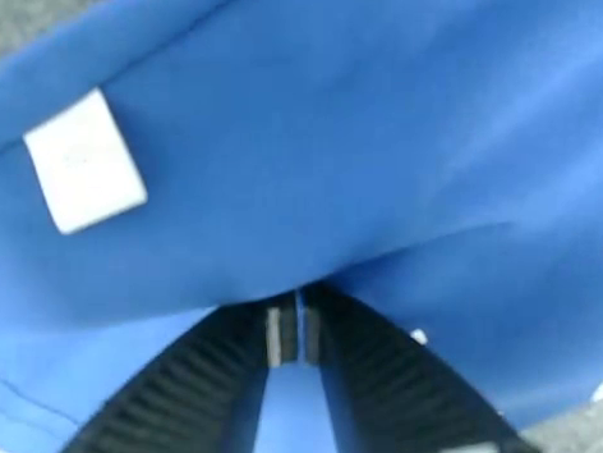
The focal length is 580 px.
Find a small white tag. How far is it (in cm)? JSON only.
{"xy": [91, 182], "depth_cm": 10.3}
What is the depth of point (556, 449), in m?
0.173
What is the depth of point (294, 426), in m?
0.135
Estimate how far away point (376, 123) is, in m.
0.103
